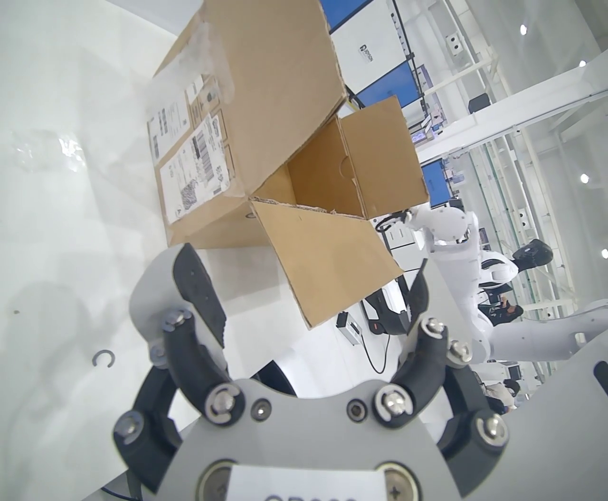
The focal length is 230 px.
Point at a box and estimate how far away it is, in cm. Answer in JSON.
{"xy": [256, 161], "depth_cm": 18.1}
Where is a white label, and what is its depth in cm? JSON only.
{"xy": [250, 482], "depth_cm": 4.4}
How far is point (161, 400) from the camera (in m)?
0.075
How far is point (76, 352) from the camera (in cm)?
19.3
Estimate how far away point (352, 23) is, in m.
2.510
